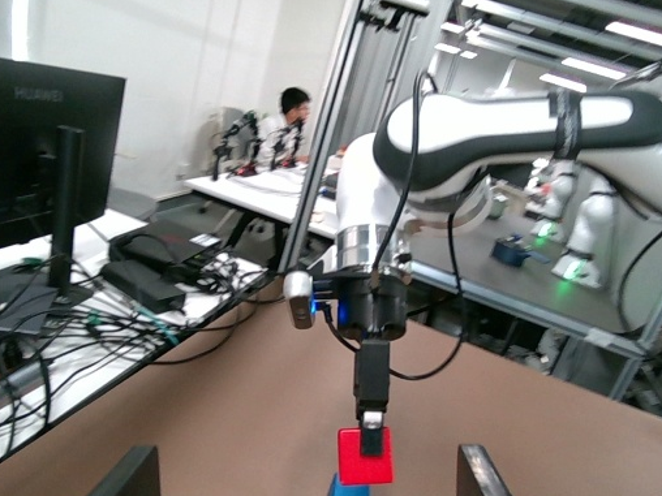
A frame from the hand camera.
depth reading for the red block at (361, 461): 0.530 m
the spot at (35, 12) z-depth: 2.708 m
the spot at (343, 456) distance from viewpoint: 0.535 m
